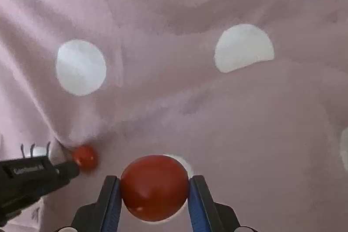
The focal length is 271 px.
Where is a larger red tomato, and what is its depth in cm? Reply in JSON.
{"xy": [155, 187], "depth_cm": 11.4}
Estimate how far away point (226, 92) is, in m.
0.249
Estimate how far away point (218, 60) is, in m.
0.298
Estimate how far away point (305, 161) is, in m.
0.181
